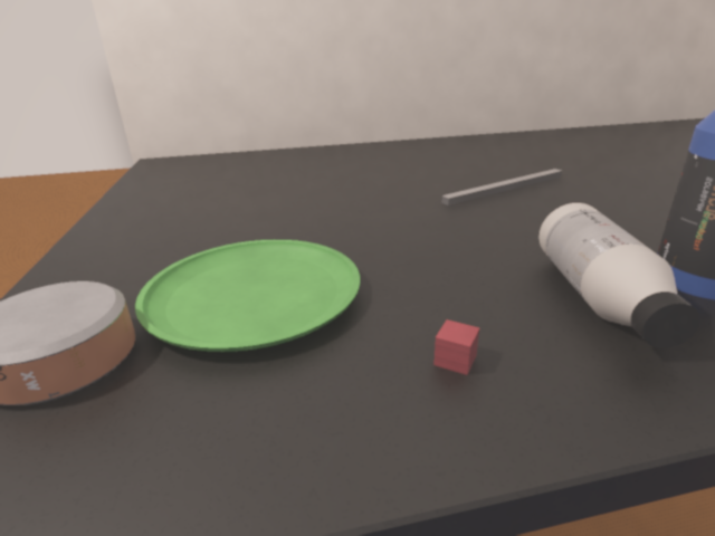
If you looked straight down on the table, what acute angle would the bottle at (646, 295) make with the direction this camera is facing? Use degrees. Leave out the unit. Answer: 2
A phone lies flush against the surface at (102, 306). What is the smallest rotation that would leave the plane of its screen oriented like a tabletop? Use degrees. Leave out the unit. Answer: 0
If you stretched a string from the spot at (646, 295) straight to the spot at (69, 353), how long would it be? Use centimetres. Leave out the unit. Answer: 32.1
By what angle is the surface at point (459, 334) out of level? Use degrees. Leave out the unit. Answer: 0
